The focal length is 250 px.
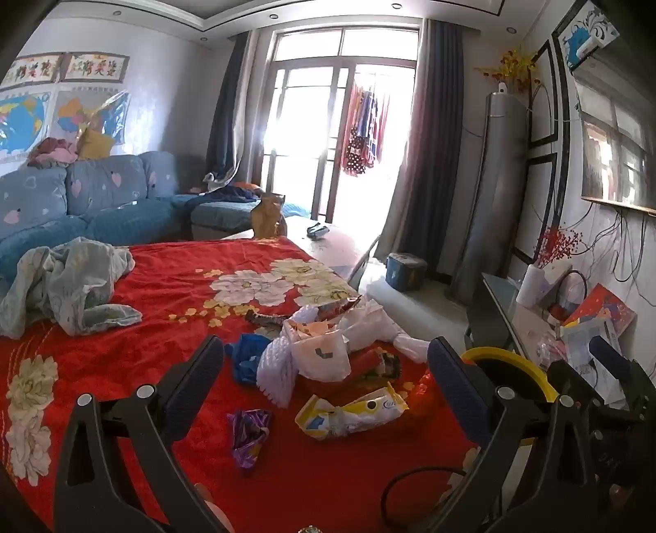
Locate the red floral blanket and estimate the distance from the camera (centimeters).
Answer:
(164, 287), 42.3 centimeters

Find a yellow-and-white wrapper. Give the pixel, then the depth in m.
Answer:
(353, 414), 0.213 m

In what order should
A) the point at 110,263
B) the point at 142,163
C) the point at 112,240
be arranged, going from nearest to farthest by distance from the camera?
the point at 110,263, the point at 112,240, the point at 142,163

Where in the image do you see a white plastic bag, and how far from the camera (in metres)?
(320,353), 0.222 metres

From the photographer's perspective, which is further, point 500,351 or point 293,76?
point 293,76

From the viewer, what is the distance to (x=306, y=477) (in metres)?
0.167

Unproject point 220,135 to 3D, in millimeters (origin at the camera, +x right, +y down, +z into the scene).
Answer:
(-1185, -1495, 2355)

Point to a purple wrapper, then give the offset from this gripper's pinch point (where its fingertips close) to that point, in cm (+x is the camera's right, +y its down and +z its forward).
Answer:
(248, 435), offset (-7.2, 11.8, 5.7)

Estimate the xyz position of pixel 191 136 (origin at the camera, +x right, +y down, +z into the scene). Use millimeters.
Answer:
(-1847, -1806, 2729)

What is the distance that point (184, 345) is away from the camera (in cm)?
29.4

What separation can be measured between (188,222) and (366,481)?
2.286m

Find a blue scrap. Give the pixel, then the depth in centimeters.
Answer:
(246, 357), 28.8 centimeters

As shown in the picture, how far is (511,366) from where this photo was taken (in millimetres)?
442

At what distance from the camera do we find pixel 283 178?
2795 millimetres

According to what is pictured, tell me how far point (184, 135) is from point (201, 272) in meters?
3.199

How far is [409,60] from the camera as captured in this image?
1847 mm

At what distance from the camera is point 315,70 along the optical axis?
221.5 cm

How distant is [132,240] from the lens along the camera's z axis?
4.759ft

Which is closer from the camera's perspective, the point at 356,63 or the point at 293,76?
the point at 356,63

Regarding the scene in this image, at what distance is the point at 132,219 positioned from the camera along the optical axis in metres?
1.496

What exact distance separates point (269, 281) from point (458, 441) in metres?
0.449

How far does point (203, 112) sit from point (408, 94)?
2.597m
